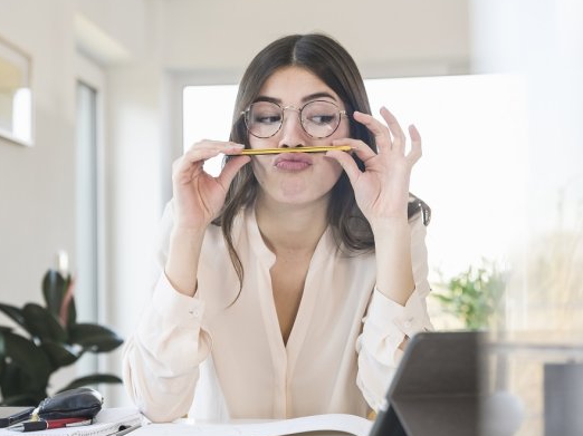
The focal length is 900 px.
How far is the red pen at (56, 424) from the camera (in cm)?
122.2
